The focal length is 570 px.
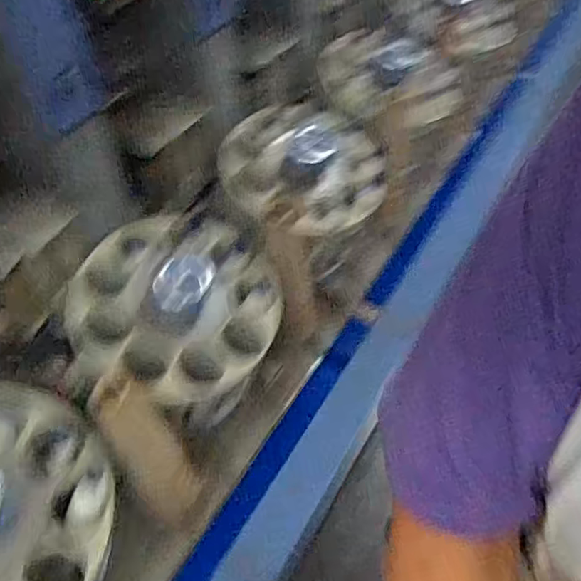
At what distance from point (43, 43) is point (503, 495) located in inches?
30.17

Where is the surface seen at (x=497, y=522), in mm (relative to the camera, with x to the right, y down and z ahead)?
(108, 121, 295)

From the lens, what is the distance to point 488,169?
175.2cm

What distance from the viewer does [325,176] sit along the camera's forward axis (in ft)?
2.816

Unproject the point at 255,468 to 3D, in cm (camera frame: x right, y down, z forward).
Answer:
(-7.1, 36.7, 117.3)

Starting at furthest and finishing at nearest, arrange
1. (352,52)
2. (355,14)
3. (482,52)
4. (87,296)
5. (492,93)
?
(492,93) > (355,14) > (482,52) > (352,52) > (87,296)

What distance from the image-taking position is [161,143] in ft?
3.137

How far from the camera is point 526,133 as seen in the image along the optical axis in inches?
76.37

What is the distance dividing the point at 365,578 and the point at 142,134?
0.896 meters

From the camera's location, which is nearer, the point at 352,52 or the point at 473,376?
the point at 473,376

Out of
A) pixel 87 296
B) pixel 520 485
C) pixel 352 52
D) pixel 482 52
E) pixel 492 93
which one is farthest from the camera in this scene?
pixel 492 93

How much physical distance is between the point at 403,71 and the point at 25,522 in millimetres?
889

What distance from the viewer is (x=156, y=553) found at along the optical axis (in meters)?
1.032

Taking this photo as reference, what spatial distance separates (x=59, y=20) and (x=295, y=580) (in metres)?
0.984

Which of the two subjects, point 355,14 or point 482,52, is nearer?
point 482,52

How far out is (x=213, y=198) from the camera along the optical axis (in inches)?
42.30

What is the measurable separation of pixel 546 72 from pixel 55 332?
1.874 meters

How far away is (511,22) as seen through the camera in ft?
3.818

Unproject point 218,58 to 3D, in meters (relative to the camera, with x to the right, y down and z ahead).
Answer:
(-0.127, -0.407, 0.995)

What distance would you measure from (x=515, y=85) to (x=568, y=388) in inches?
76.11

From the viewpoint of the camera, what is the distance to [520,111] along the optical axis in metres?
2.008

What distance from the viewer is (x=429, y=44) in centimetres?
105.9

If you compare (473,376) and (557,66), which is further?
(557,66)
